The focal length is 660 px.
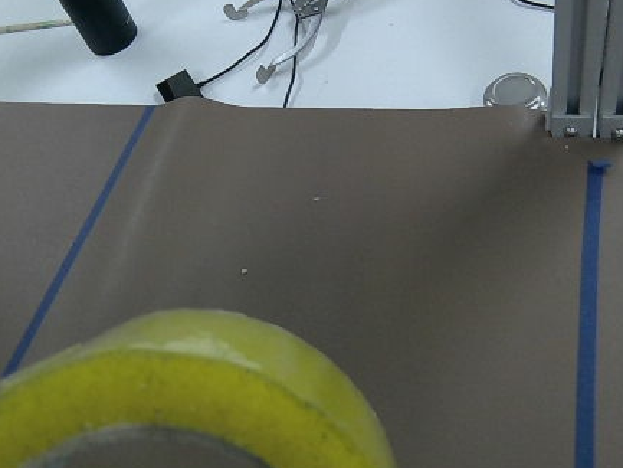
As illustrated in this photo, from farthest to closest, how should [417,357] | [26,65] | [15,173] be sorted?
[26,65], [15,173], [417,357]

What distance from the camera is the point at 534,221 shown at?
18.14 inches

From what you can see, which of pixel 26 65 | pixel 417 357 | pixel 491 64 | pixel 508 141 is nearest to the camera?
pixel 417 357

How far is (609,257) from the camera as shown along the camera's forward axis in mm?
430

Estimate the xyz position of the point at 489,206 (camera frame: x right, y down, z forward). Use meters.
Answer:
(0.129, -0.020, 0.478)

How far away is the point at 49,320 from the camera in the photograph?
20.68 inches

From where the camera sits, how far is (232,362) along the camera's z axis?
12.8 cm

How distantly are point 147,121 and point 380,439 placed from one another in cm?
54.2

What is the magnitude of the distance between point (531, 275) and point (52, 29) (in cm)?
84.4

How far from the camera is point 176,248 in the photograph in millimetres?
534

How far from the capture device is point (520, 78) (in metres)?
0.685

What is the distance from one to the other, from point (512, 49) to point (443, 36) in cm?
8.3

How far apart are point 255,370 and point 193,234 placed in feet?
1.373

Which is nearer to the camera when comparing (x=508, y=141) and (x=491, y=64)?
(x=508, y=141)

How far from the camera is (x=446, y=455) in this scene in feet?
1.267

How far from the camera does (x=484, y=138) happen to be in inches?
20.30

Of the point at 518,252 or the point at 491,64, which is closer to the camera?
the point at 518,252

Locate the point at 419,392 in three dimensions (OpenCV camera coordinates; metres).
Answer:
(0.066, 0.097, 0.412)

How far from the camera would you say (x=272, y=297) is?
48.2 centimetres

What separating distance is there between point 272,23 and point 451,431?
0.620 metres

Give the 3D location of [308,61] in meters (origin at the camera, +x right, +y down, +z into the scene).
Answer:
(-0.003, -0.208, 0.793)

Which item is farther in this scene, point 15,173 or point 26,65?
point 26,65

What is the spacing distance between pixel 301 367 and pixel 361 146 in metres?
0.415
